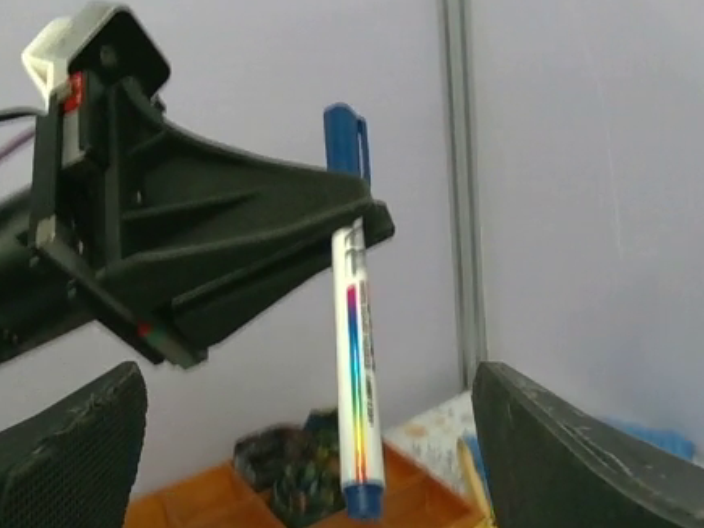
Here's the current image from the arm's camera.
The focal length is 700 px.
> From the camera, how far is the spot at 334,42?
A. 32.8 inches B. 57.5 inches C. 18.7 inches
A
> From the camera, how far is the spot at 173,370?
A. 85.3 inches B. 43.2 inches C. 30.7 inches D. 60.7 inches
C
> From the camera, how far is the spot at 133,373?
A. 2.5 inches B. 1.2 inches C. 0.6 inches D. 5.3 inches
D
> From the camera, how far is the spot at 271,230?
A. 17.0 inches B. 8.4 inches
B
